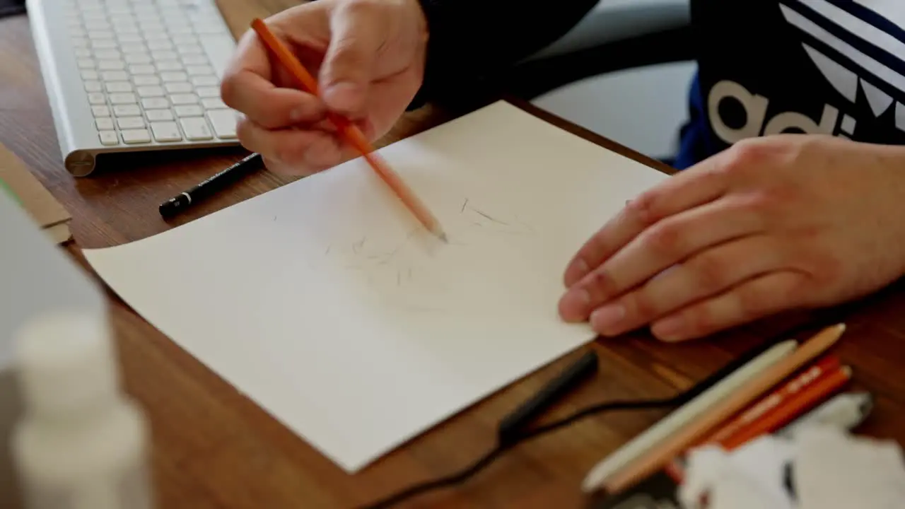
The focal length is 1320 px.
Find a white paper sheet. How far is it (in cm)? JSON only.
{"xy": [384, 279], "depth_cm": 74.6}
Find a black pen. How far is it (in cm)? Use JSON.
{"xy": [211, 186], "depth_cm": 82.7}
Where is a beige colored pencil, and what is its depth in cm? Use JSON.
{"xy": [723, 410], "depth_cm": 63.3}
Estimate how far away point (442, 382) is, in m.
0.68
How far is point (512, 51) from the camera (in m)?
1.02
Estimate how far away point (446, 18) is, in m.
0.95
